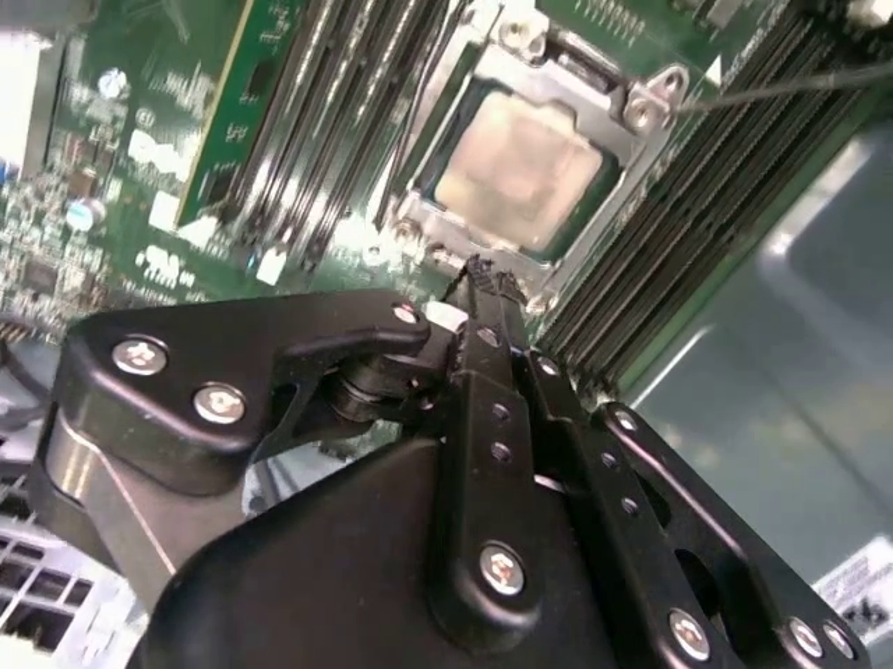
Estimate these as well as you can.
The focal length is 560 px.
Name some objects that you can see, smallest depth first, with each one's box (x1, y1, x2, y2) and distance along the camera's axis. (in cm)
- black memory slot: [287, 1, 406, 256]; 15.8 cm
- black memory slot: [234, 0, 349, 205]; 16.5 cm
- green motherboard: [0, 0, 787, 340]; 16.8 cm
- black memory slot: [261, 3, 363, 240]; 17.1 cm
- black memory slot: [303, 3, 440, 270]; 17.2 cm
- metal CPU socket: [434, 91, 604, 252]; 17.5 cm
- black memory slot: [540, 7, 862, 382]; 18.0 cm

